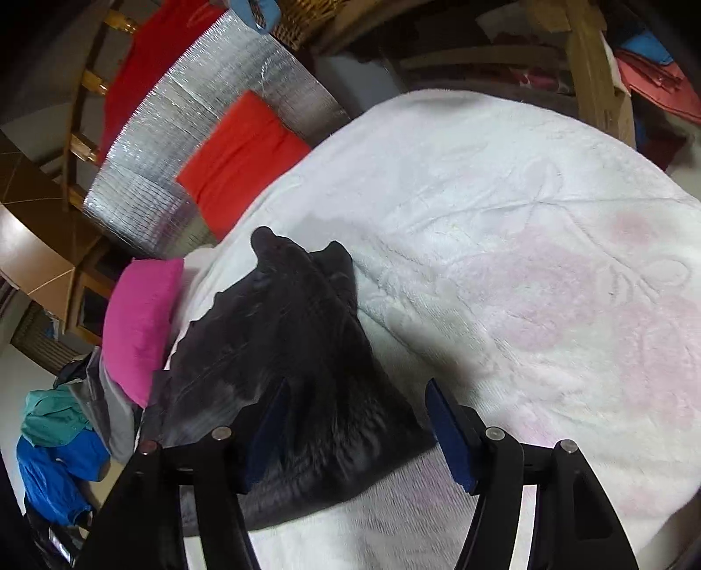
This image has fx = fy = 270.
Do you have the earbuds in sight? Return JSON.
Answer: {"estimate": false}
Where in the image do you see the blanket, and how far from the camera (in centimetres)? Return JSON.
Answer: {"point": [526, 263], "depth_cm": 15.1}
